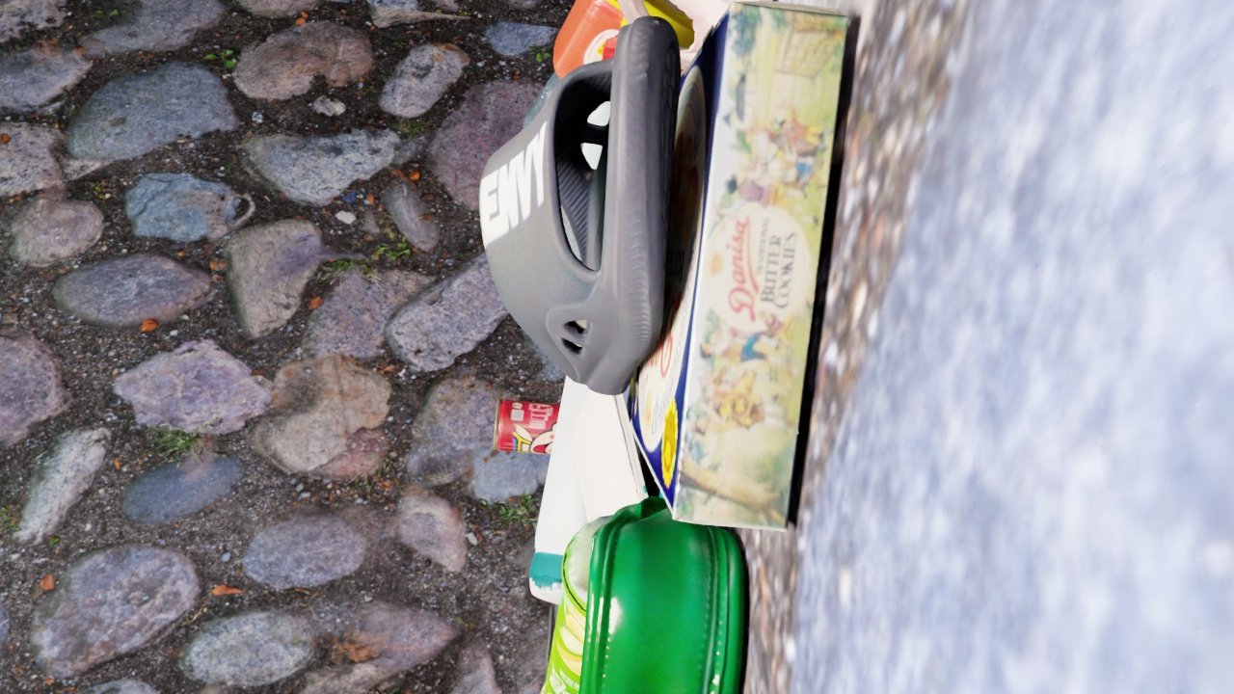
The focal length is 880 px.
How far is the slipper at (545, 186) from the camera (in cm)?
40.8
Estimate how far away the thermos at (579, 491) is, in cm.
84.3
